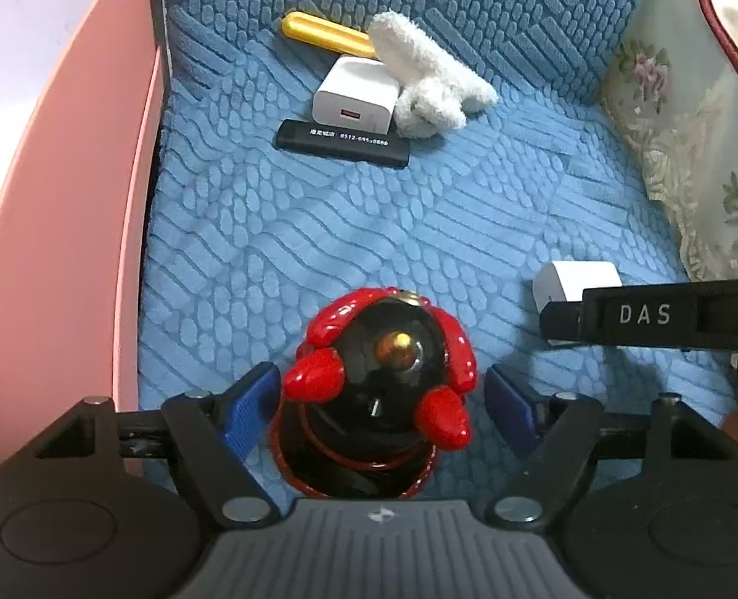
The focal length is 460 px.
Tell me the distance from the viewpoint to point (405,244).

That's 0.265 m.

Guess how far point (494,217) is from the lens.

Maybe 0.286 m.

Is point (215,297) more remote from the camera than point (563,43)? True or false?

false

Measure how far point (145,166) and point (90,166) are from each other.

Estimated: 0.085 m.

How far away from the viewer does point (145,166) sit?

Roughly 0.240 m from the viewpoint.

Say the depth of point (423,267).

That's 0.260 m.

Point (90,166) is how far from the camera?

Looks like 0.160 m.

